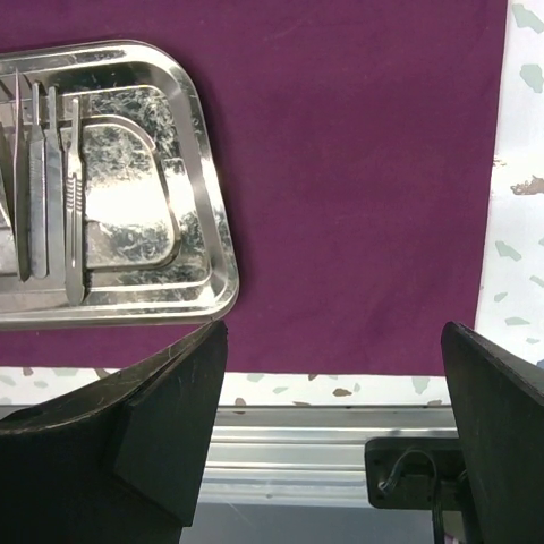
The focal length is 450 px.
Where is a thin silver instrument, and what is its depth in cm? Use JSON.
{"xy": [75, 170], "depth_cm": 25.5}
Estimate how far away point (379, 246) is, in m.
0.26
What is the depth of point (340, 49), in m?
0.21
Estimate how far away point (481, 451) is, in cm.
11.0
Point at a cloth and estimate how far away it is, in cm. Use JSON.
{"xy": [353, 110], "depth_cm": 22.7}
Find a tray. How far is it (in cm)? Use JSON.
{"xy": [159, 246], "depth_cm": 27.5}
